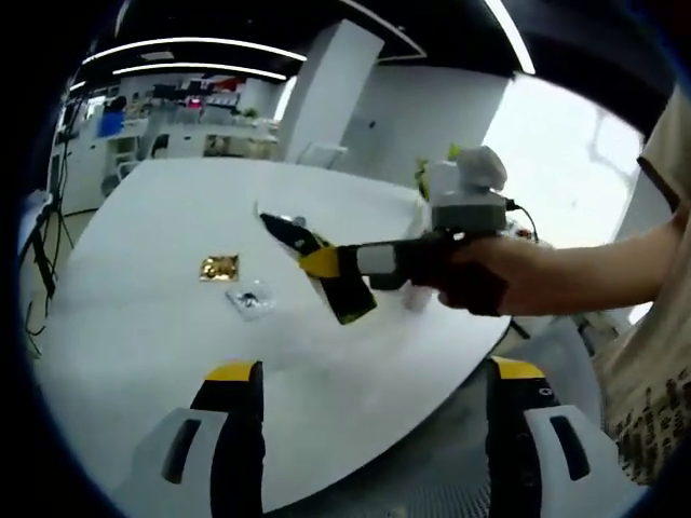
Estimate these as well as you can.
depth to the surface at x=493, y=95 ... 182.8 cm
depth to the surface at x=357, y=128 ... 311.2 cm
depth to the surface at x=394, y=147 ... 282.2 cm
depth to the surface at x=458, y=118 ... 220.2 cm
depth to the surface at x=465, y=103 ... 208.2 cm
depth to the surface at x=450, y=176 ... 16.0 cm
